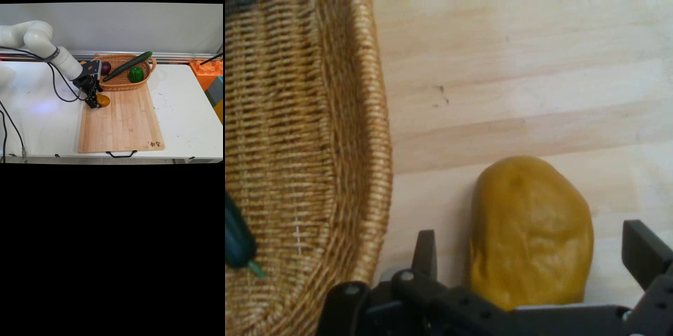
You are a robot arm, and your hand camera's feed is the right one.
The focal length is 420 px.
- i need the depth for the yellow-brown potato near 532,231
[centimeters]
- The yellow-brown potato near 532,231 sits 18.3 cm from the camera.
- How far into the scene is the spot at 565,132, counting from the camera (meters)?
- Seen from the camera, the spot at 565,132 lies at a depth of 0.240 m.
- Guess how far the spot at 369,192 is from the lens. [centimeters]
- From the lens, the spot at 369,192 is about 16.6 cm away.
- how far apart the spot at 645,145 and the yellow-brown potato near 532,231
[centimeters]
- In the real scene, the spot at 645,145 and the yellow-brown potato near 532,231 are separated by 9.8 cm, point to point.
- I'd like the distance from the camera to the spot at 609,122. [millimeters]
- The depth of the spot at 609,122 is 240 mm.
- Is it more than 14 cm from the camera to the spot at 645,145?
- yep
